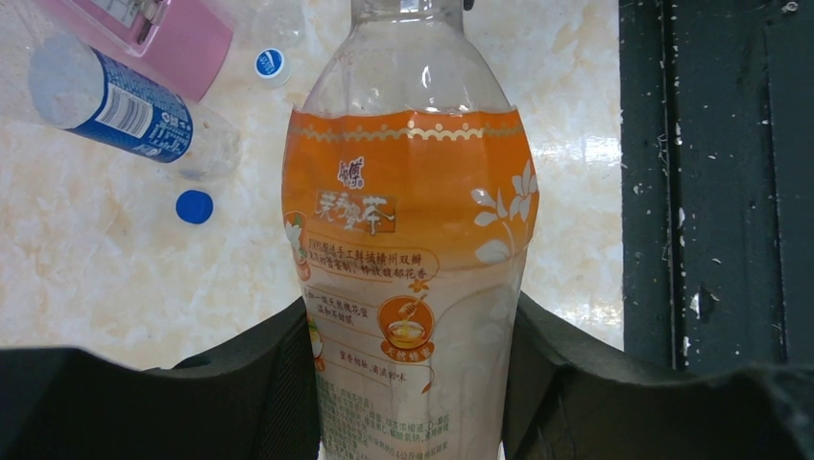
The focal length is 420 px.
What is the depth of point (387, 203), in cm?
7.8
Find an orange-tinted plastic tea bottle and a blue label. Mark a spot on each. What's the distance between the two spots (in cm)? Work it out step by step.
Orange-tinted plastic tea bottle: at (411, 195), depth ≈ 7.7 cm
Blue label: at (139, 122), depth ≈ 26.7 cm
Offset across the image ≈ 18.9 cm
Depth offset = 26.7 - 7.7 = 19.0 cm
Straight-line distance = √(offset across the image² + depth offset²) = √(18.9² + 19.0²) = 26.8 cm
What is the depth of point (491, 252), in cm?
8.4
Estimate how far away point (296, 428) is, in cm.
8.8
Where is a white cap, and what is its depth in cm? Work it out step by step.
Pixel: (273, 69)
Edges: (263, 50), (280, 86)
Size in pixels = √((280 - 263)² + (86 - 50)²) = 40 px
Actual size ≈ 3.4 cm
Depth = focal length × actual size / size in pixels = 420 × 3.4 / 40 = 35.7 cm
